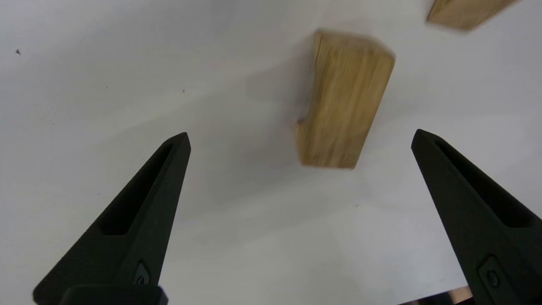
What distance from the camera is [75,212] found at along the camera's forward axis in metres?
0.20

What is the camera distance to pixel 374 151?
18.1cm

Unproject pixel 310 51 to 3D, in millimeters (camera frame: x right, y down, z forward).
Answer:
(20, -49, 144)

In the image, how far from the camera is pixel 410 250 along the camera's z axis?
0.804 ft

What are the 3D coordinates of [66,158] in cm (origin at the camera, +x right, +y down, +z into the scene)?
(-11.8, 0.4, 17.4)

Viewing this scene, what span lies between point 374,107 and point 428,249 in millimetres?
179

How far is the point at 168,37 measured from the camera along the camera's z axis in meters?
0.14

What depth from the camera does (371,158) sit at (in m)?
0.18

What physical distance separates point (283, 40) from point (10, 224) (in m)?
0.21

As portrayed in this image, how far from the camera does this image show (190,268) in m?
0.24

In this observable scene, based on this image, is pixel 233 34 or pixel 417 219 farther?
pixel 417 219

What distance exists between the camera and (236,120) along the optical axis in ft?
0.54

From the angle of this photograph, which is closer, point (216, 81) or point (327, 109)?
point (327, 109)

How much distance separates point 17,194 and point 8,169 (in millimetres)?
20

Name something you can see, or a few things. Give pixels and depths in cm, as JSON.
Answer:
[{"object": "arched block", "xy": [345, 104], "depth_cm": 12.9}]

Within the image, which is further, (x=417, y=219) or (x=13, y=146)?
(x=417, y=219)

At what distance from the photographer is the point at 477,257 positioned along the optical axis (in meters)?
0.08
